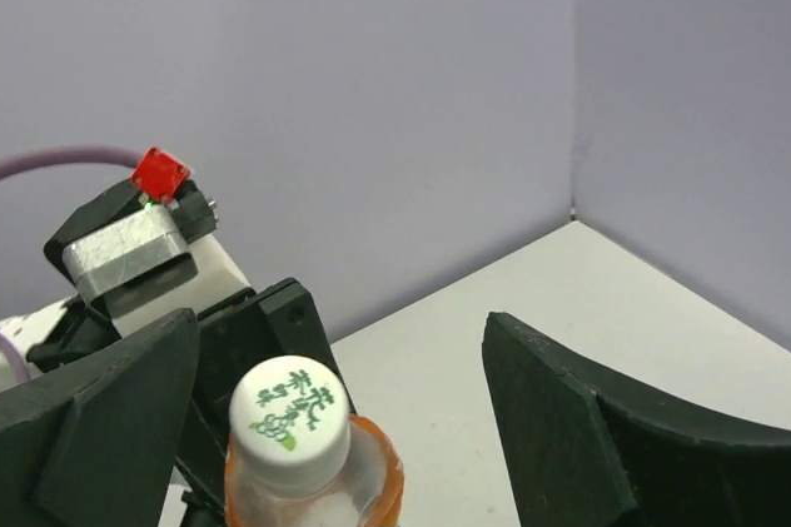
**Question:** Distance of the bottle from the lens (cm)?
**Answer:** 13.2

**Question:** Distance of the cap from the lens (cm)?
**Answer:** 13.5

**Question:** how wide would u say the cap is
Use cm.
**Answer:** 3.0

